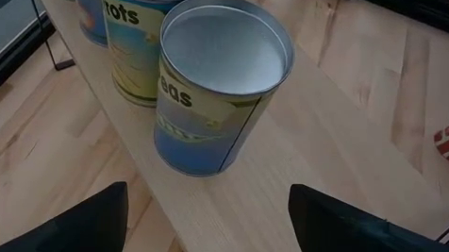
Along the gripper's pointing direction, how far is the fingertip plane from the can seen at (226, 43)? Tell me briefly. That'd be 6.6 cm.
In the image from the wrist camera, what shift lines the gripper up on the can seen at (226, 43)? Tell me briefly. It needs 0.9 cm right and 5.2 cm up.
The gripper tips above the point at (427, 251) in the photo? Yes.
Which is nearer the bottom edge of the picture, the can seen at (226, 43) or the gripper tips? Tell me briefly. The gripper tips are closer to the bottom edge than the can seen at (226, 43).
